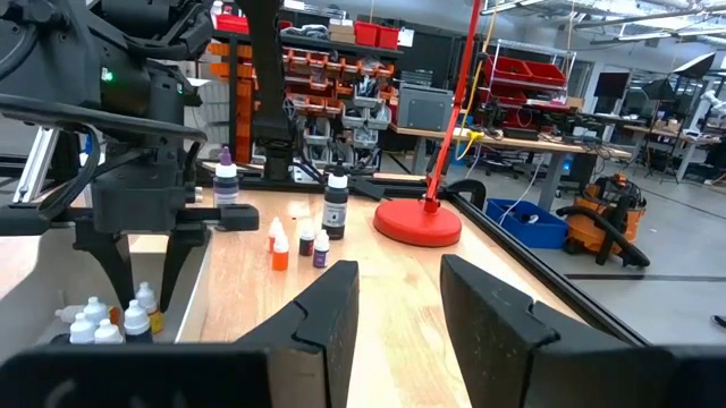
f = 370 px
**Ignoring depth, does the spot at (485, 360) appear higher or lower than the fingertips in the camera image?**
The spot at (485, 360) is lower in the camera image.

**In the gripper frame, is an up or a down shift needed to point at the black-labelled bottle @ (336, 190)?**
Shift down.

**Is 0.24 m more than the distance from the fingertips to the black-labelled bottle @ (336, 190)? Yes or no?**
no

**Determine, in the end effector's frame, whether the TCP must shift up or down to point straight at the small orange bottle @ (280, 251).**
Go down.

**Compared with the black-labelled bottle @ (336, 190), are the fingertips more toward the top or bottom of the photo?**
The fingertips are nearer the bottom of the photo than the black-labelled bottle @ (336, 190).

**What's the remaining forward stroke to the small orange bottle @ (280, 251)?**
About 11.7 in, forward only.

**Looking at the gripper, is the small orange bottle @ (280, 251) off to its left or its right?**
My answer: left.

